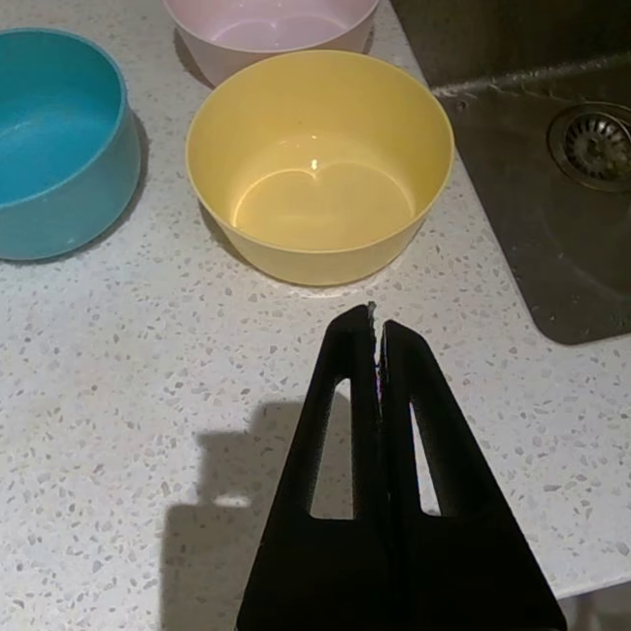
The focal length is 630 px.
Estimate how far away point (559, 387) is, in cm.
26.5
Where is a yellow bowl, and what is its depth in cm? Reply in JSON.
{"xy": [318, 137], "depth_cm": 32.1}
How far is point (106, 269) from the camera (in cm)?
29.9
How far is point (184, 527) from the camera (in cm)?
24.5
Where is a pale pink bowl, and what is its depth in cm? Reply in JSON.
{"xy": [236, 32], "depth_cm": 38.0}
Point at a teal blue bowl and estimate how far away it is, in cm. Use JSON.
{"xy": [8, 139], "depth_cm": 32.7}
